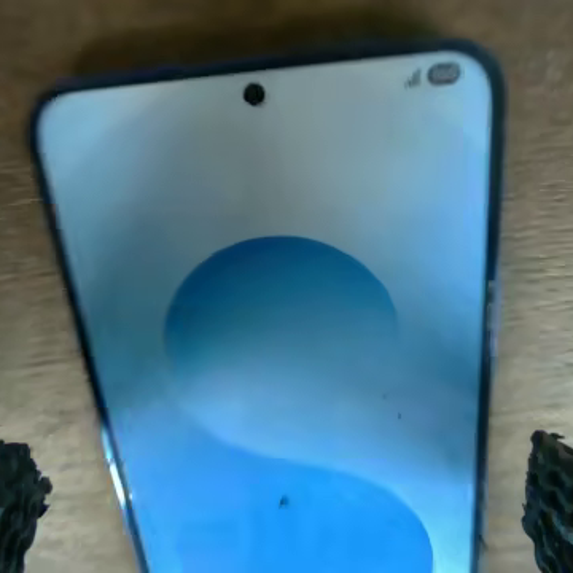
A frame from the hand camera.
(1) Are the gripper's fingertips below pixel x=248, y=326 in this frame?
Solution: yes
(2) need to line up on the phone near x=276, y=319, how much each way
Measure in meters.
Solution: 0.001 metres left, 0.026 metres up
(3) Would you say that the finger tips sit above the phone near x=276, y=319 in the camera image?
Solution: no
